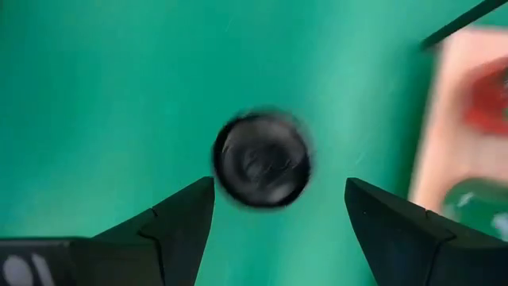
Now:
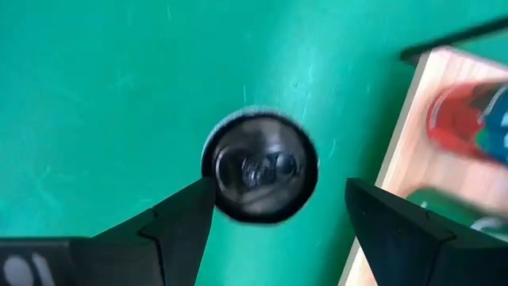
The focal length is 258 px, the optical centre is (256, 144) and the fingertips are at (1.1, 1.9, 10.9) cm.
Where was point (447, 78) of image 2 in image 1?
[473, 59]
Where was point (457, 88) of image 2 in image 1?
[486, 68]
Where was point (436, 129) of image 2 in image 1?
[471, 114]
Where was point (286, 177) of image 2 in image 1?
[282, 169]
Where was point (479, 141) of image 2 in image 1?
out of view
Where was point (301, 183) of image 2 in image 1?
[298, 174]
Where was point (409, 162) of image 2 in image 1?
[448, 152]
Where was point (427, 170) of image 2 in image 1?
[472, 159]
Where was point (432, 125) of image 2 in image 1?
[467, 110]
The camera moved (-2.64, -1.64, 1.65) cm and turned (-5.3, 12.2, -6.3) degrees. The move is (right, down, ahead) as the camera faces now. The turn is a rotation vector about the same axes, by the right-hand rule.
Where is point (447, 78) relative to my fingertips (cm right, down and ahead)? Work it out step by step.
Match in image 1: (473, 59)
Lens distortion: small
Corrected for the turn = (473, 59) rotated by (5.3, -12.2, 6.3) degrees = (405, 65)
Disparity in x = 405 - 447 = -42 px
Pixels from centre = 405 - 256 = 149 px
Depth = (focal length * move right - pixels from centre * move ahead) / disparity = (258 * (-2.64) - 149 * 1.65) / (-42) = (-681.12 - 245.85) / (-42) = -926.97 / (-42) = 22.1 cm
Right of the camera: about 16.5 cm
Down from the camera: about -5.8 cm
Offset = (right, down, depth) - fingertips = (16.5, -5.8, 22.1) - (1.1, 1.9, 10.9) = (15.4, -7.7, 11.2) cm
If I closed now, would that point be between the fingertips? no
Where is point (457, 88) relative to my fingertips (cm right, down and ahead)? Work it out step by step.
Match in image 1: (486, 68)
Lens distortion: small
Corrected for the turn = (486, 68) rotated by (5.3, -12.2, 6.3) degrees = (413, 75)
Disparity in x = 413 - 457 = -44 px
Pixels from centre = 413 - 256 = 157 px
Depth = (focal length * move right - pixels from centre * move ahead) / disparity = (258 * (-2.64) - 157 * 1.65) / (-44) = (-681.12 - 259.05) / (-44) = -940.17 / (-44) = 21.4 cm
Right of the camera: about 16.9 cm
Down from the camera: about -4.7 cm
Offset = (right, down, depth) - fingertips = (16.9, -4.7, 21.4) - (1.1, 1.9, 10.9) = (15.8, -6.6, 10.5) cm
If I closed now, would that point be between the fingertips? no
